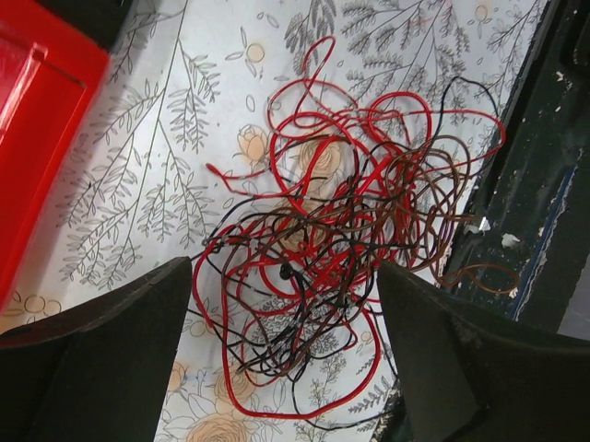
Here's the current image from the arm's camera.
Q: what is distance of the spot at pixel (552,142) to the camera
(in inches)
A: 10.4 in.
Q: Compute the depth of the spot at pixel (358,270) in camera coordinates. (in inches)
A: 8.8 in.
Q: So is the spot at pixel (268,23) further from the camera than 10 in, would you say? Yes or no?
A: No.
Q: Based on this photo, what's the distance between the spot at pixel (477,181) and the spot at pixel (513,191)? (in inches)
A: 1.3 in.
Q: Report the point-to-point distance between the spot at pixel (268,23) and the spot at pixel (552,142). (in inches)
A: 8.8 in.
Q: Looking at this photo, would you say the spot at pixel (477,181) is nearer to the camera than the spot at pixel (199,234)? Yes or no?
A: No.
